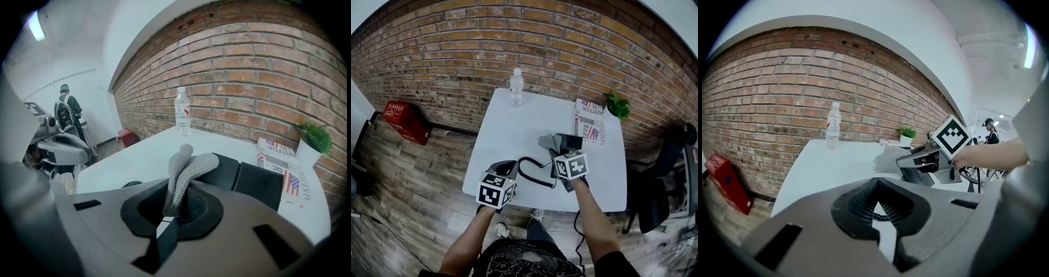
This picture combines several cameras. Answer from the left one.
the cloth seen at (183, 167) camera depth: 10.2 centimeters
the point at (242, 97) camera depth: 25.3 centimeters
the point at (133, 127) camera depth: 137.5 centimeters
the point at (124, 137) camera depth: 114.1 centimeters
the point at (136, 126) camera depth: 121.3 centimeters
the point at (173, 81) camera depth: 45.1 centimeters
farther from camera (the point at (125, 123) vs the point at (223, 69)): the point at (125, 123)
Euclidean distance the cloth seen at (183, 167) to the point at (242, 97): 36.9 centimeters
